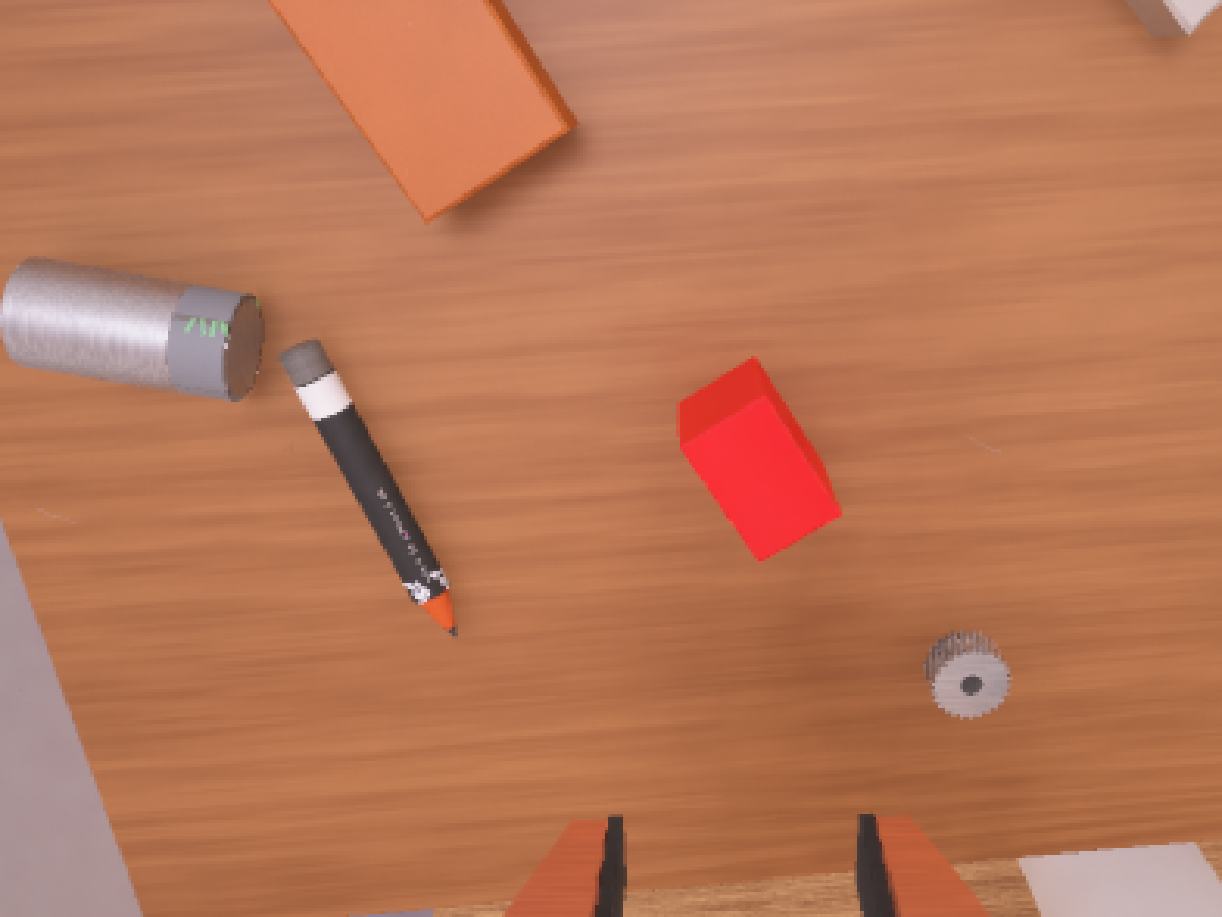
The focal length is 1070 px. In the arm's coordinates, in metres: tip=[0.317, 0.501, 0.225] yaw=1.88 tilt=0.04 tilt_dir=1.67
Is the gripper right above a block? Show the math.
Block: pixel (755, 460)
Going straight down, the gripper lands at: (700, 373)
Offset right in the image ~ 0.015 m
Offset up in the image ~ -0.014 m
Image right, in the arm's axes = (cos(yaw), sin(yaw)) = (cos(1.88), sin(1.88)) = (-0.304, 0.953)
Image up, in the arm's axes = (-sin(yaw), cos(yaw)) = (-0.953, -0.304)
Move = offset right * image right + offset up * image up = 0.015 * (-0.304, 0.953) + (-0.014) * (-0.953, -0.304) = (0.009, 0.019) m
Target = tip + move = (0.317, 0.501) + (0.009, 0.019) = (0.326, 0.520) m
Length of the move = sqrt(0.009**2 + 0.019**2) = 0.021 m
Lined up (within 0.02 m)? 0.021 >= 0.02, so no
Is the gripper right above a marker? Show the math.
Marker: pixel (369, 478)
Going straight down, the gripper lands at: (700, 373)
Offset right in the image ~ -0.108 m
Offset up in the image ~ -0.030 m
Image right, in the arm's axes = (cos(yaw), sin(yaw)) = (cos(1.88), sin(1.88)) = (-0.304, 0.953)
Image up, in the arm's axes = (-sin(yaw), cos(yaw)) = (-0.953, -0.304)
Move = offset right * image right + offset up * image up = -0.108 * (-0.304, 0.953) + (-0.030) * (-0.953, -0.304) = (0.061, -0.094) m
Target = tip + move = (0.317, 0.501) + (0.061, -0.094) = (0.378, 0.407) m
Length of the move = sqrt(0.061**2 + (-0.094)**2) = 0.112 m
Lined up (within 0.02 m)? 0.112 >= 0.02, so no
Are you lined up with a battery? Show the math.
Battery: pixel (132, 329)
Going straight down, the gripper lands at: (700, 373)
Offset right in the image ~ -0.163 m
Offset up in the image ~ 0.024 m
Image right, in the arm's axes = (cos(yaw), sin(yaw)) = (cos(1.88), sin(1.88)) = (-0.304, 0.953)
Image up, in the arm's axes = (-sin(yaw), cos(yaw)) = (-0.953, -0.304)
Move = offset right * image right + offset up * image up = -0.163 * (-0.304, 0.953) + 0.024 * (-0.953, -0.304) = (0.027, -0.163) m
Target = tip + move = (0.317, 0.501) + (0.027, -0.163) = (0.344, 0.338) m
Length of the move = sqrt(0.027**2 + (-0.163)**2) = 0.165 m
Lined up (within 0.02 m)? 0.165 >= 0.02, so no
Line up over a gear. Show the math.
Gear: pixel (967, 675)
Going straight down, the gripper lands at: (700, 373)
Offset right in the image ~ 0.095 m
Offset up in the image ~ -0.109 m
Image right, in the arm's axes = (cos(yaw), sin(yaw)) = (cos(1.88), sin(1.88)) = (-0.304, 0.953)
Image up, in the arm's axes = (-sin(yaw), cos(yaw)) = (-0.953, -0.304)
Move = offset right * image right + offset up * image up = 0.095 * (-0.304, 0.953) + (-0.109) * (-0.953, -0.304) = (0.075, 0.124) m
Target = tip + move = (0.317, 0.501) + (0.075, 0.124) = (0.392, 0.625) m
Length of the move = sqrt(0.075**2 + 0.124**2) = 0.145 m
Already lined up (within 0.02 m)? 0.145 >= 0.02, so no
